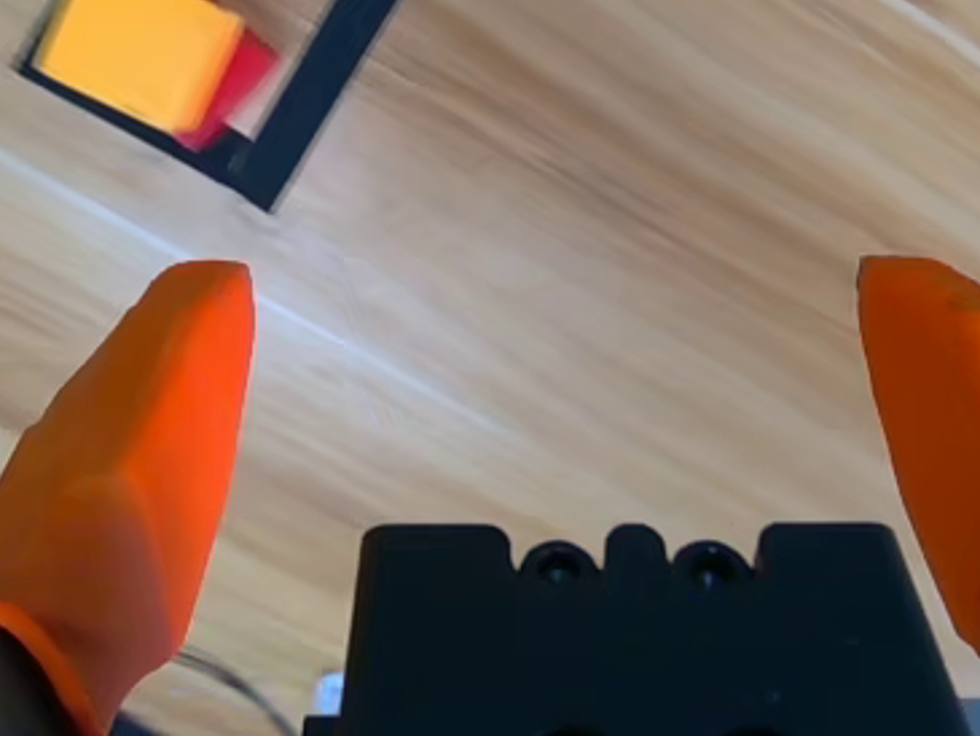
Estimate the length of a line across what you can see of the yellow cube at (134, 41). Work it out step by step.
Actual size: about 4.6 cm
Edges: (61, 6), (216, 80)
Apparent size = sqrt((216 - 61)^2 + (80 - 6)^2) = 172 px
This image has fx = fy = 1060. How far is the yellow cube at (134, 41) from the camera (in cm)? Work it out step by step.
Distance = focal length * actual size / apparent size = 1060 * 4.6 / 172 = 28.3 cm
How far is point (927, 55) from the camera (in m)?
0.400
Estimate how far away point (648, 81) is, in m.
0.390
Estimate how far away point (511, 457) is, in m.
0.410
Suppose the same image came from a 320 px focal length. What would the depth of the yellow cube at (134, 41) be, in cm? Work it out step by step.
Distance = focal length * actual size / apparent size = 320 * 4.6 / 172 = 8.6 cm
